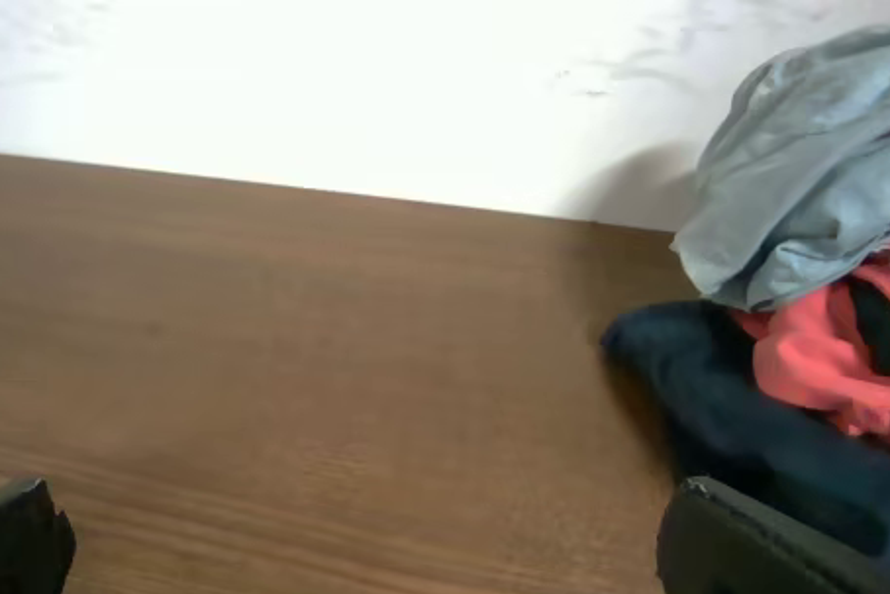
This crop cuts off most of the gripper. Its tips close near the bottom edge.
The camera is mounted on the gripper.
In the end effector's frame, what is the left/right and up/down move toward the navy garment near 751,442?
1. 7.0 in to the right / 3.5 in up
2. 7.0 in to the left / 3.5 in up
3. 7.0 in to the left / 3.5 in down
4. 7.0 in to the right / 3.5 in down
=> 4.
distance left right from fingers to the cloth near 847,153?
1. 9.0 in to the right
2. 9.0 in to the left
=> 1.
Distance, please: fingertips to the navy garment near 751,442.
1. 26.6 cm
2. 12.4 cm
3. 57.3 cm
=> 1.
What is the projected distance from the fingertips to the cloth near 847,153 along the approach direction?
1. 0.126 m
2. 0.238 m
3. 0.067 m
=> 2.
